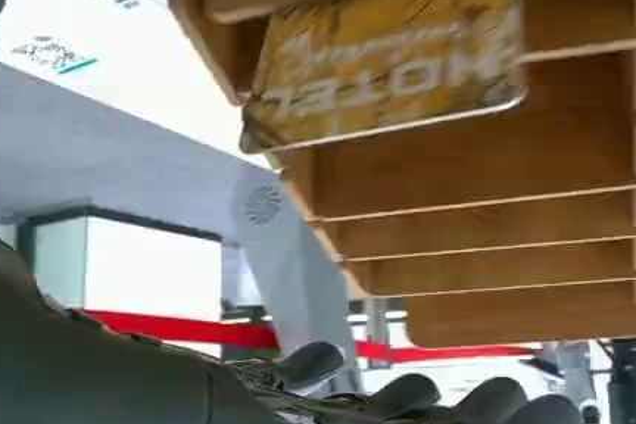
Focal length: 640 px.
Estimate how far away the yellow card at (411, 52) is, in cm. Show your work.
Actual span ≈ 5.4 cm
Edges: (254, 81), (523, 32)
Span in pixels = √((523 - 254)² + (81 - 32)²) = 273 px
Depth = focal length × actual span / span in pixels = 640 × 5.4 / 273 = 12.7 cm
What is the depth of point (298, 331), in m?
1.414
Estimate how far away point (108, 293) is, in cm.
327.0
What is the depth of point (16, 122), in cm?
229.5
